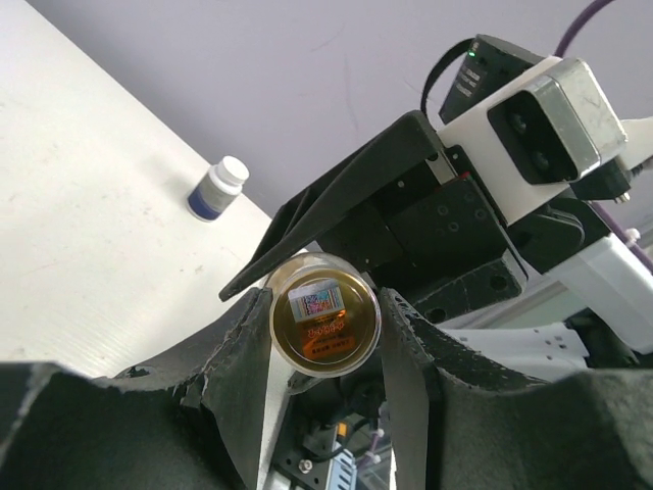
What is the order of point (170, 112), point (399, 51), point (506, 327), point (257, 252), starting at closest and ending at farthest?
point (257, 252)
point (399, 51)
point (170, 112)
point (506, 327)

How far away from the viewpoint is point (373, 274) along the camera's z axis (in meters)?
0.24

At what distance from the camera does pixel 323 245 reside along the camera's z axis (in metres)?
0.24

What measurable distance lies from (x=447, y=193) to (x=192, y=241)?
0.39m

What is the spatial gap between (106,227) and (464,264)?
387 millimetres

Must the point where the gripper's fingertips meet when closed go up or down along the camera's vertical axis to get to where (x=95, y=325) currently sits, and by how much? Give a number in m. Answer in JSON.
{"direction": "down", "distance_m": 0.051}

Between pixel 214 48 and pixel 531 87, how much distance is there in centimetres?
56.0

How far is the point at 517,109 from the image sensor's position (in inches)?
6.27

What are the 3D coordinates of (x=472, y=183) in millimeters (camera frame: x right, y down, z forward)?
(69, -31, 188)

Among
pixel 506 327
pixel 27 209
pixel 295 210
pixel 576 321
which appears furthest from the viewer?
pixel 506 327

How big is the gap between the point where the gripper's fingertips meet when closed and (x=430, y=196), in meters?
0.08

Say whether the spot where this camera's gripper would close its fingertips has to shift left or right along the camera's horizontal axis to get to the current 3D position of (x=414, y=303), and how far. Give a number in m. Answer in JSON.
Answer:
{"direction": "right", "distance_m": 0.043}

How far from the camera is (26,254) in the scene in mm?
355

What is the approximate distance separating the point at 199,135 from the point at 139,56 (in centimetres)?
14.3

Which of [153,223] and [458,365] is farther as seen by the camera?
[153,223]

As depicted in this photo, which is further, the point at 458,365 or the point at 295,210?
the point at 295,210

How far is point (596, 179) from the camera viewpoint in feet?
0.52

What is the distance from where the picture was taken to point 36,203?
0.39 m

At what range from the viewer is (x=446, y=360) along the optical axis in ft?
0.26

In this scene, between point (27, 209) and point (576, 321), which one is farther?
point (576, 321)

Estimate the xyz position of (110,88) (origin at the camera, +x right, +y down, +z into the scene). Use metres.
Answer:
(-0.313, -0.233, 0.573)

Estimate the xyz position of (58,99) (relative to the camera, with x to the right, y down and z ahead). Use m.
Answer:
(-0.333, -0.185, 0.490)

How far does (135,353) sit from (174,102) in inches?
17.08

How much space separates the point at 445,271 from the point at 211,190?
38.3 cm

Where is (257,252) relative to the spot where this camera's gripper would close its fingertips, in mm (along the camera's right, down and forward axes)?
(-37, -16, 61)

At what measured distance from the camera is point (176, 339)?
1.358 ft

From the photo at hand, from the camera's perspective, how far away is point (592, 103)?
5.72 inches
